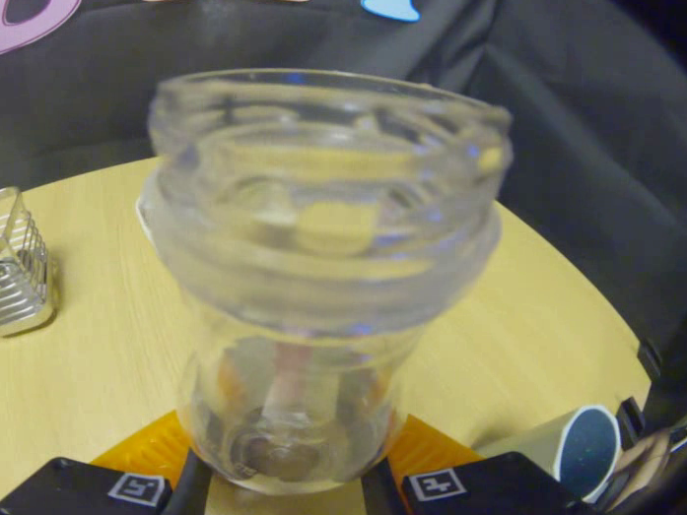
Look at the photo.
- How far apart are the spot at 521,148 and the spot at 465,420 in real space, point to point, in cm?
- Close to 87.5 centimeters.
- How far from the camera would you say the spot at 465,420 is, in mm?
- Its depth is about 210 millimeters.
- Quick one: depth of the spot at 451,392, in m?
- About 0.234 meters.
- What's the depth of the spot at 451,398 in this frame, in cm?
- It's about 22.8 centimeters away.
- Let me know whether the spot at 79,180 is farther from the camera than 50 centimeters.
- No.
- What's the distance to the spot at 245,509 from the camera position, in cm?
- 12.4 centimeters or so.
